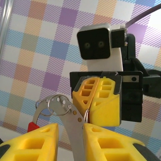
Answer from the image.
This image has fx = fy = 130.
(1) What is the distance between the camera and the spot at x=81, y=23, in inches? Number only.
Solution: 27.0
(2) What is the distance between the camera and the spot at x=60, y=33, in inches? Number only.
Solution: 27.4
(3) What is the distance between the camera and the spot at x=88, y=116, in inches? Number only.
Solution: 4.7
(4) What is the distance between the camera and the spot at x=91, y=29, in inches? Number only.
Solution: 6.5
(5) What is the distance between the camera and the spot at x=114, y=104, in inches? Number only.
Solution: 5.0
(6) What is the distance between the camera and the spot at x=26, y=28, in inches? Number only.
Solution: 27.7
